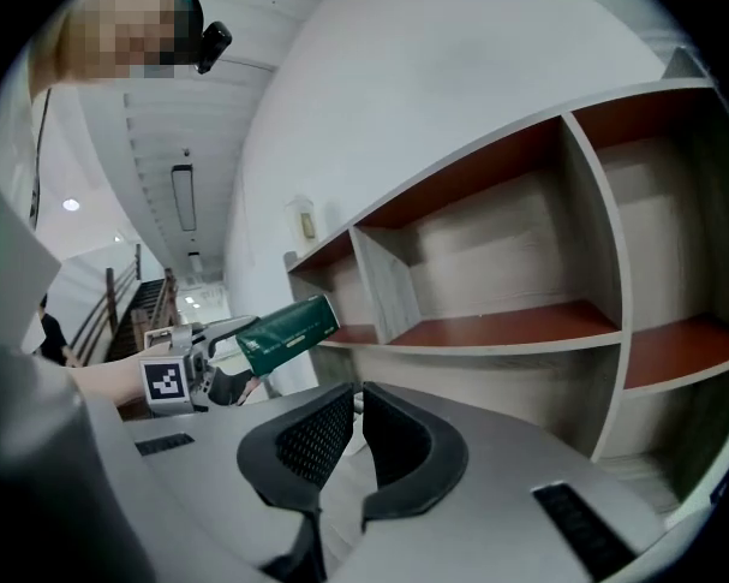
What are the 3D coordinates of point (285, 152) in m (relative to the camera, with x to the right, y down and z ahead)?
(-0.381, -0.670, 0.707)

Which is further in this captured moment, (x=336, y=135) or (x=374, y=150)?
(x=336, y=135)

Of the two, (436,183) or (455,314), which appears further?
(455,314)

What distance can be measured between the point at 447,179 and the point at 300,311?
29.0 centimetres

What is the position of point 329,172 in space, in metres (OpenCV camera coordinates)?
(-0.109, -0.373, 0.505)

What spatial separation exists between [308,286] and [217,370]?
1.161ft

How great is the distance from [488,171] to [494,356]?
30.4cm

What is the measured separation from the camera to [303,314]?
286mm

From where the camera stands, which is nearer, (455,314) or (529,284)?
(529,284)

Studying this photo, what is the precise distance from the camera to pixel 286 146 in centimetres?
69.3

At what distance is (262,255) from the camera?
1139 mm

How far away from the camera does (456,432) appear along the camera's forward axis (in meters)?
0.05

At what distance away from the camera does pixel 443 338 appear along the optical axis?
249mm

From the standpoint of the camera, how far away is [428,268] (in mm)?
351

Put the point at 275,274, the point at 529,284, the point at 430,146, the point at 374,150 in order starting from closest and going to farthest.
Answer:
the point at 529,284, the point at 430,146, the point at 374,150, the point at 275,274

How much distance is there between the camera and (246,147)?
1268mm

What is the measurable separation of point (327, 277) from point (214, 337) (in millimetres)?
401

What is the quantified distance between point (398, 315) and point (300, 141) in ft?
2.57

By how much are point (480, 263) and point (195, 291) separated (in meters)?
5.81

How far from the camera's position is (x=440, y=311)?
1.147 feet

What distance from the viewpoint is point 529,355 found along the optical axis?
23.7 centimetres

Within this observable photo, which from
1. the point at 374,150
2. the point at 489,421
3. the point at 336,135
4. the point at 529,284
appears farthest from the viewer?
the point at 336,135

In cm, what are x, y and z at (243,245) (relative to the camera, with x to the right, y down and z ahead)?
(-121.3, -45.8, 159.7)
